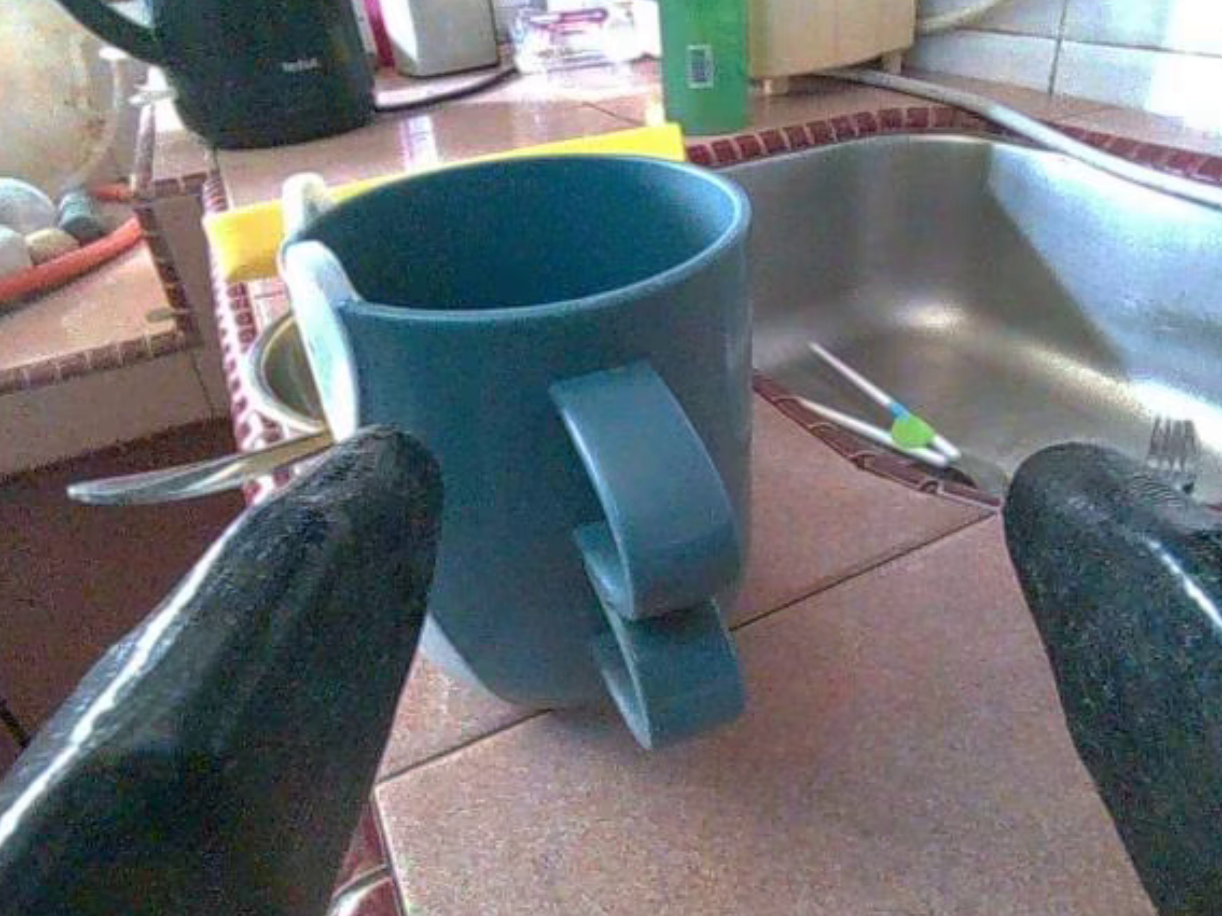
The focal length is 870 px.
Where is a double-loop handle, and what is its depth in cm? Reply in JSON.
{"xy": [664, 486], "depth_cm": 11.2}
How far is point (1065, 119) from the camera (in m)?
0.540
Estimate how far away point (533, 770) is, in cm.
16.6
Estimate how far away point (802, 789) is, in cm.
15.7
